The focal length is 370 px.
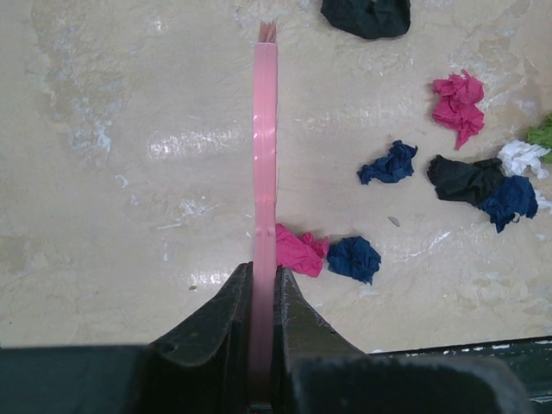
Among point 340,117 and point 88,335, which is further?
point 88,335

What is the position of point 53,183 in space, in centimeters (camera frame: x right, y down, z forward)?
(-22.7, -2.4, 38.0)

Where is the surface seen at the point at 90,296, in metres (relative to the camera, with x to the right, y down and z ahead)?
(-0.197, 0.095, 0.395)

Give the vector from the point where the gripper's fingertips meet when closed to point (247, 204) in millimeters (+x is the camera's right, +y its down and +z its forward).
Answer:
(-25, -28, 225)

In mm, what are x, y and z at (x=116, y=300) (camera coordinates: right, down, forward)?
(-170, 99, 394)

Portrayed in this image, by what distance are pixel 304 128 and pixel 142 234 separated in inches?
7.71

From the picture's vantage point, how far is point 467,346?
383 millimetres

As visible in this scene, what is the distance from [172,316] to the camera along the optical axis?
1.293ft

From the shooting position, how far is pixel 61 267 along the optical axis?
392mm

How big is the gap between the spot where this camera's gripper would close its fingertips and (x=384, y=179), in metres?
0.232

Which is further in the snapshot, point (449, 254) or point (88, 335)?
point (88, 335)

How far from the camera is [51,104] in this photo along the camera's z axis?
369 mm

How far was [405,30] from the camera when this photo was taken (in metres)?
0.334

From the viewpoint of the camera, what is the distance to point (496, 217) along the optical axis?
355 mm

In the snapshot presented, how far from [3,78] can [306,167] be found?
310mm

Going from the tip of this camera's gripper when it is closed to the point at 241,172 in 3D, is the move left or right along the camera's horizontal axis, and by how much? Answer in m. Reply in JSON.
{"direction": "left", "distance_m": 0.029}

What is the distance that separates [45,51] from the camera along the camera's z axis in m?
0.362

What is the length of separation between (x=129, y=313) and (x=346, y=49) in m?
0.347

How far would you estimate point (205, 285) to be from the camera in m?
0.388

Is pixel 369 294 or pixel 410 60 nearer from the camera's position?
pixel 410 60

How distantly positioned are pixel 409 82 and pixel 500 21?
99 mm

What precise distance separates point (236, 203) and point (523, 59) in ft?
1.008

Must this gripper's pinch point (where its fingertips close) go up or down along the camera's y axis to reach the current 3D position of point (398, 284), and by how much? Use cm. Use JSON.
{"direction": "down", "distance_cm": 5.4}

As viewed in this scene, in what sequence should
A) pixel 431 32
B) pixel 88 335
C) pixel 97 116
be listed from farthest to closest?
pixel 88 335
pixel 97 116
pixel 431 32

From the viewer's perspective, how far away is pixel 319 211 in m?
0.371

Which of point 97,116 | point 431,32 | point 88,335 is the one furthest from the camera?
point 88,335

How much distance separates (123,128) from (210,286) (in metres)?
0.182
